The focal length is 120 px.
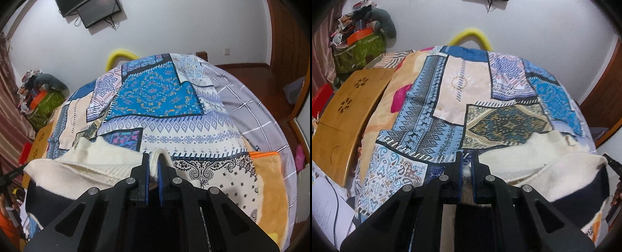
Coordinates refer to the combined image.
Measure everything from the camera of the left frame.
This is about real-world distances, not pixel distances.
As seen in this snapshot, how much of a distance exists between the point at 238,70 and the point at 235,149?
1.584 meters

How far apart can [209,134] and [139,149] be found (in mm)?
147

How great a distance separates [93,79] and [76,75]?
0.247m

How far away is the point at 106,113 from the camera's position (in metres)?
0.358

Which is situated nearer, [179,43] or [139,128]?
[139,128]

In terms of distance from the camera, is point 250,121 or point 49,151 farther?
point 49,151

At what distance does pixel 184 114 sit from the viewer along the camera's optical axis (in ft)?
0.896

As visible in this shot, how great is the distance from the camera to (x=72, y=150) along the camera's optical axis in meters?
0.250

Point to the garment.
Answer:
(87, 170)

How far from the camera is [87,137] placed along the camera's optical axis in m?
0.346

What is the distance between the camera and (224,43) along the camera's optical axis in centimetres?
94.8

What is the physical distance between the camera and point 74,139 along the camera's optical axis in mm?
437

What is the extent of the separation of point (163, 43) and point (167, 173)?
1319 mm

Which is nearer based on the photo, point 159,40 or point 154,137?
point 154,137

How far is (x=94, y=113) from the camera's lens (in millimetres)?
442

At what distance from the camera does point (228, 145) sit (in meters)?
0.201

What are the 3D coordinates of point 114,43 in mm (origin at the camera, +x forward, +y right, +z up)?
(977, -382, 886)

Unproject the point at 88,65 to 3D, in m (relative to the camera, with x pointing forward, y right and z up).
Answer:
(1.110, -0.738, 0.744)
